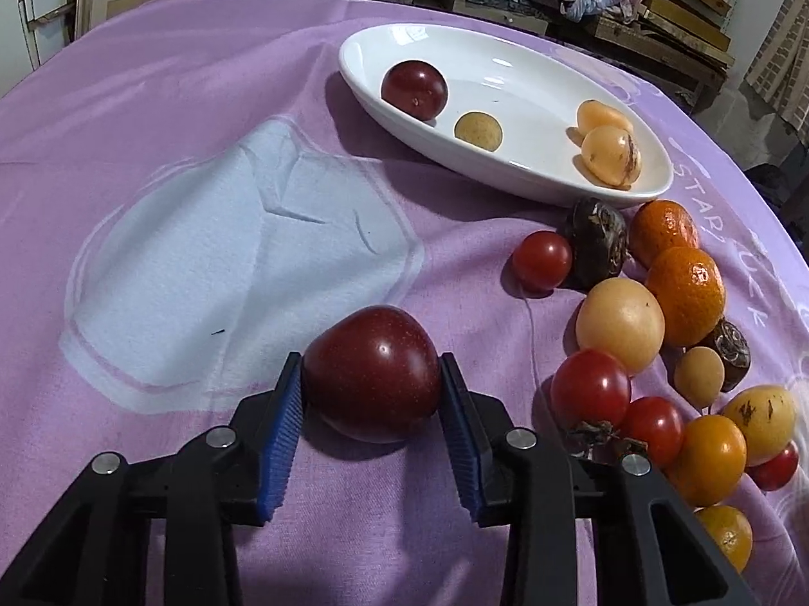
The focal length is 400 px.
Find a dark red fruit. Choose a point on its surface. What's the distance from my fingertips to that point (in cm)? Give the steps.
Where the fingertips would meet: at (371, 365), depth ≈ 13.1 cm
Dark red fruit: at (371, 372), depth ≈ 9.6 cm
Ahead = object depth − fingertip depth = 9.6 − 13.1 = -3.5 cm
Right of the fingertips ≈ 0.0 cm
Down from the fingertips ≈ -0.7 cm
Distance = √(ahead² + right² + down²) = √((-3.5)² + 0.0² + (-0.7)²) = 3.6 cm
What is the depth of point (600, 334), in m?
0.136
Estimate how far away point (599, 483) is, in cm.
6.5
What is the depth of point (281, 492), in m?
0.077
